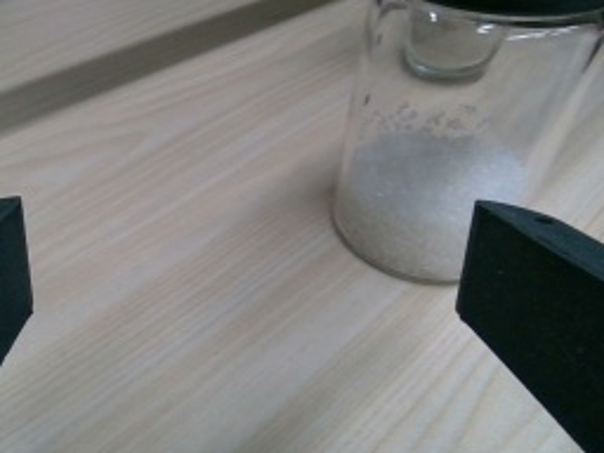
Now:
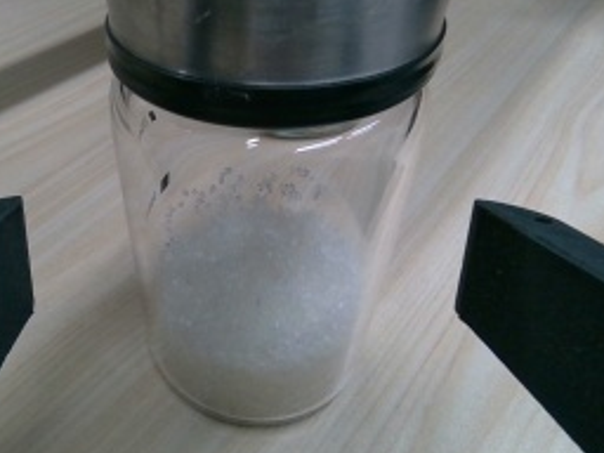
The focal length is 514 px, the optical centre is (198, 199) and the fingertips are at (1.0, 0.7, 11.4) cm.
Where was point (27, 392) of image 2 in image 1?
[241, 251]
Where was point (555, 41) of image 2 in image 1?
out of view
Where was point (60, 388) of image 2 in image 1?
[268, 250]
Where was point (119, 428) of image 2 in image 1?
[320, 276]
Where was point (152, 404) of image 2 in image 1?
[344, 264]
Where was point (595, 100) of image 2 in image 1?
out of view
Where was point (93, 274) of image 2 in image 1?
[277, 181]
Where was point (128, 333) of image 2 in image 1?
[315, 220]
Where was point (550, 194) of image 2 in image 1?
out of view
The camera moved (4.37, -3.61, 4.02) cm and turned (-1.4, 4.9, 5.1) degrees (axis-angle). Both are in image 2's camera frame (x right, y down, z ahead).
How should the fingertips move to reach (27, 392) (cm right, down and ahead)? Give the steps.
In image 1: (241, 251)
Lens distortion: small
Corrected for the turn = (241, 251) rotated by (1.4, -4.9, -5.1) degrees = (201, 236)
Shift in x = 201 − 27 = 174 px
Pixels from centre = 201 − 198 = 3 px
Depth = (focal length × move right − pixels from centre × move ahead) / shift = (514 × 4.37 − 3 × 4.02) / 174 = (2246.18 − 12.06) / 174 = 2234.12 / 174 = 12.8 cm
Right of the camera = (x − centre x) × depth / focal length = (27 − 198) × 12.8 / 514 = -4.3 cm
Down from the camera = (y − centre y) × depth / focal length = (392 − 199) × 12.8 / 514 = 4.8 cm
From the fingertips = (right, down, depth) − fingertips = (-4.3, 4.8, 12.8) − (1.0, 0.7, 11.4) = (-5.3, 4.1, 1.4) cm
Would closing now pinch that exact spot? no
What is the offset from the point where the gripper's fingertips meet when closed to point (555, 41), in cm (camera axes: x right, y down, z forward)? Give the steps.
In image 1: out of view, so can't triangulate
Depth by eye ≈ 26.0 cm
Right of the camera ≈ 18.3 cm
Down from the camera ≈ -8.1 cm
From the fingertips = (right, down, depth) − fingertips = (18.3, -8.1, 26.0) − (1.0, 0.7, 11.4) = (17.3, -8.8, 14.6) cm
Would closing now pinch that exact spot? no
